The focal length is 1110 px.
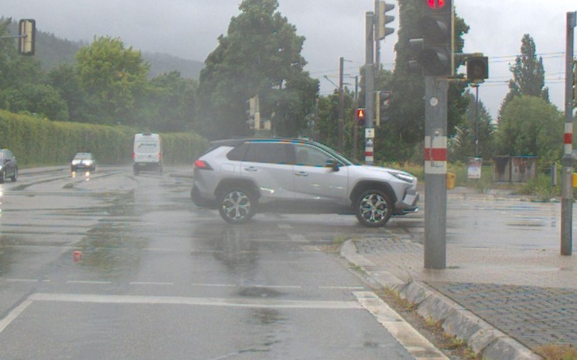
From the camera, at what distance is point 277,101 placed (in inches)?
2287

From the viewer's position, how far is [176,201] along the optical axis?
22.0 meters

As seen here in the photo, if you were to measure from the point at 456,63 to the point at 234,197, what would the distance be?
3208 centimetres

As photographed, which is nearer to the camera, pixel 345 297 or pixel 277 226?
pixel 345 297

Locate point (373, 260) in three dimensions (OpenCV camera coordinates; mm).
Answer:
(1152, 1040, 15217)

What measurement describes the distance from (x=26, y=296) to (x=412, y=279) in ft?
15.1

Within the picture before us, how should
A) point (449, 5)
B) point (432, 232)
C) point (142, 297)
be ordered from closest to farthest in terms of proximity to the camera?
point (432, 232) → point (142, 297) → point (449, 5)

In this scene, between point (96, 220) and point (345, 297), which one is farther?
point (96, 220)

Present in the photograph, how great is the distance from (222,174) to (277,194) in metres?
1.16

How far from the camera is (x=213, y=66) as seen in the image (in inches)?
2759

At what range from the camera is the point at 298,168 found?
22.0 meters

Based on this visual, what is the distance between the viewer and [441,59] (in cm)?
5226

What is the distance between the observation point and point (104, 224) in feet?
71.7

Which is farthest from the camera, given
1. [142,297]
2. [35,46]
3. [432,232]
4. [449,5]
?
[449,5]

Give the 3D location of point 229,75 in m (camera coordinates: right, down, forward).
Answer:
(-3.15, -5.34, 59.04)

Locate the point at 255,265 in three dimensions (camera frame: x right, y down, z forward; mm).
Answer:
(-649, 1613, 21980)

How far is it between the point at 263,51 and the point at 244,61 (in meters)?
2.04

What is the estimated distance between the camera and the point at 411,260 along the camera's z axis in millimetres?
15022

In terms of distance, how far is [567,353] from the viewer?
23.1 ft

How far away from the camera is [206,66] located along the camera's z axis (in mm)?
70989

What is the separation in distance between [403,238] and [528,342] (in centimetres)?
1043

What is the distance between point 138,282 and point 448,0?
41454 millimetres
